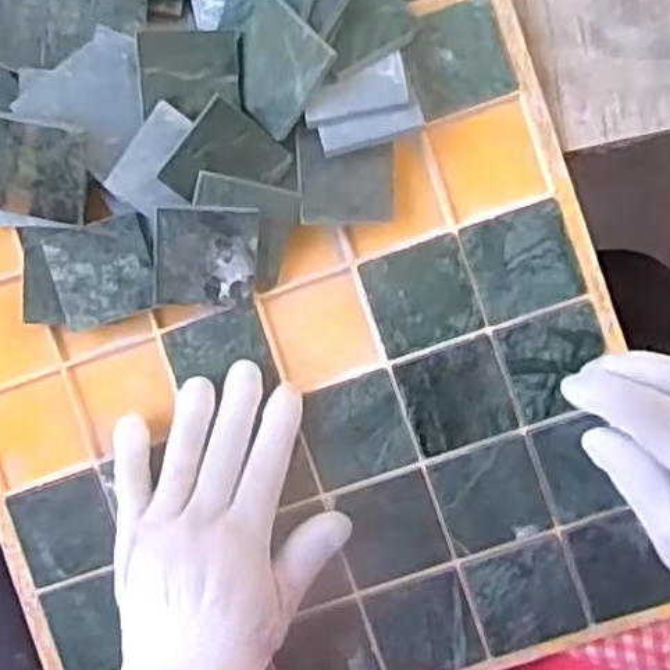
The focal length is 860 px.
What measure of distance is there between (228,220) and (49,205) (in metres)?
0.095

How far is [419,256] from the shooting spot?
43.3cm

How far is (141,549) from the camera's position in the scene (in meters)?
0.412

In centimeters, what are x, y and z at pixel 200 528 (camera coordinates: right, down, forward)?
(-6.4, 9.2, 40.5)

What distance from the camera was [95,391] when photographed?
44.8 cm

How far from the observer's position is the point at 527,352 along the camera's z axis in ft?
1.410

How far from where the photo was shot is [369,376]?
1.425 ft

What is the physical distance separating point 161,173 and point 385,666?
0.881ft

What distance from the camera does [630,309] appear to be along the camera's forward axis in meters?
0.475

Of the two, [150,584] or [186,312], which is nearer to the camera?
[150,584]

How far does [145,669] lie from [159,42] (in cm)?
29.7

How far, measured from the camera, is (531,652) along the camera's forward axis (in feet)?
1.420

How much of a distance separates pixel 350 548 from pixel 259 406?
0.087 metres

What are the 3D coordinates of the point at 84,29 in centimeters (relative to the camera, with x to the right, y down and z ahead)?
(-12.9, -15.7, 44.1)

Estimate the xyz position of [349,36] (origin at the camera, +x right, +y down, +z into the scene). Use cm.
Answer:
(0.7, -14.3, 41.8)

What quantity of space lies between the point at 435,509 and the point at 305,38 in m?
0.236

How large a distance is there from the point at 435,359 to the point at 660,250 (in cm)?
62.4

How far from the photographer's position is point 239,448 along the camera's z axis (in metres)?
0.425

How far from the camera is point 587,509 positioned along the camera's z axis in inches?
16.88
